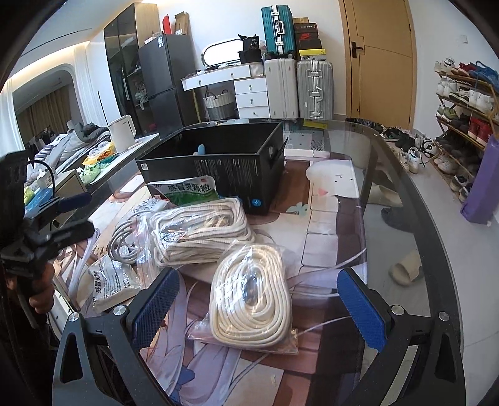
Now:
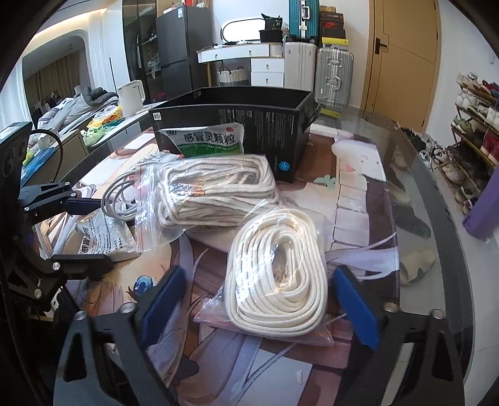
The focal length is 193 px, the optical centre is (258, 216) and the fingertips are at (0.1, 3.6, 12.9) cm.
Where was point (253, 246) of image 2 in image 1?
[228, 278]
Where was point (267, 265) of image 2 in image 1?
[239, 293]
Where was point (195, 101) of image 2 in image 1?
[175, 152]
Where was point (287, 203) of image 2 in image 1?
[260, 236]
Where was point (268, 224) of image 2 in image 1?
[239, 260]
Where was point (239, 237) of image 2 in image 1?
[218, 271]
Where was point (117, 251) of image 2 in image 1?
[126, 289]
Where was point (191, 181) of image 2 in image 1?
[177, 228]
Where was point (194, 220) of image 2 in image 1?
[182, 260]
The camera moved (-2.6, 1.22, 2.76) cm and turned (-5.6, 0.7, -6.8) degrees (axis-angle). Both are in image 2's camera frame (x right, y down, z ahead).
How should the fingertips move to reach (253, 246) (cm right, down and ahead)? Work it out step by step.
Match in image 1: (228, 278)
Lens distortion: small
Without the rotation = (228, 278) rotated by (5.6, -0.7, 6.8) degrees = (220, 254)
Shift in x = 220 − 253 = -33 px
Pixels from centre = 220 − 258 = -38 px
Depth = (focal length × move right − pixels from centre × move ahead) ÷ shift = (193 × (-2.6) − (-38) × 2.76) ÷ (-33) = (-501.8 − (-104.88)) ÷ (-33) = -396.92 ÷ (-33) = 12.0 cm
Right of the camera = (x − centre x) × depth ÷ focal length = (253 − 258) × 12.0 ÷ 193 = -0.3 cm
Down from the camera = (y − centre y) × depth ÷ focal length = (246 − 216) × 12.0 ÷ 193 = 1.9 cm
From the fingertips = (right, down, depth) − fingertips = (-0.3, 1.9, 12.0) − (0.1, 3.6, 12.9) = (-0.4, -1.7, -0.9) cm
Would closing now pinch that exact spot? no
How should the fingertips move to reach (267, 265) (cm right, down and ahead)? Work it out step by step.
Match in image 1: (239, 293)
Lens distortion: too large to triangulate
Estimated depth ≈ 10.4 cm
Right of the camera = (x − centre x) × depth ÷ focal length = (267 − 258) × 10.4 ÷ 193 = 0.5 cm
Down from the camera = (y − centre y) × depth ÷ focal length = (265 − 216) × 10.4 ÷ 193 = 2.6 cm
From the fingertips = (right, down, depth) − fingertips = (0.5, 2.6, 10.4) − (0.1, 3.6, 12.9) = (0.4, -1.0, -2.5) cm
Would closing now pinch that exact spot? maybe
